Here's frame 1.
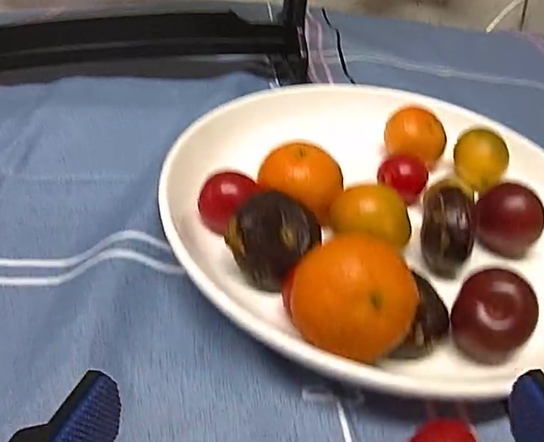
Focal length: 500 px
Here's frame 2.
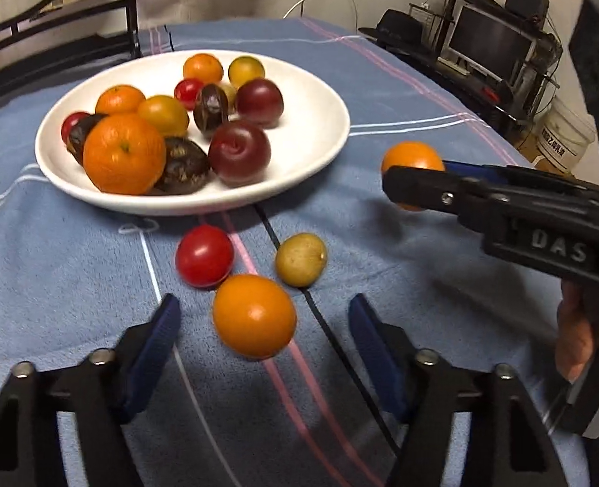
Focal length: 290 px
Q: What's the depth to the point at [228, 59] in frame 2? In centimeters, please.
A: around 27.0cm
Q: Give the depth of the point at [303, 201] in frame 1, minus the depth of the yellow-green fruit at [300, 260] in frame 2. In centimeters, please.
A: 10.3cm
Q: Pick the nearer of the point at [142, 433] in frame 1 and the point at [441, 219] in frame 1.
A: the point at [142, 433] in frame 1
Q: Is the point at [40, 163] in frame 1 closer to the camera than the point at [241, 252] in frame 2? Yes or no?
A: no
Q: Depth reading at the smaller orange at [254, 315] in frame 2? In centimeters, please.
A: around 11.0cm
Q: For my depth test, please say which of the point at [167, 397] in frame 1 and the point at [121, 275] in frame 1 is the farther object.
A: the point at [121, 275] in frame 1
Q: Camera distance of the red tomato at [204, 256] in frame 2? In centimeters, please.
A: around 13.0cm
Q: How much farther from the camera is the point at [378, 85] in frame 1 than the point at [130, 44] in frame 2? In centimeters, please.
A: 19.1cm
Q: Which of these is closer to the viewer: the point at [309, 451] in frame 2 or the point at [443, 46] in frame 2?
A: the point at [309, 451] in frame 2
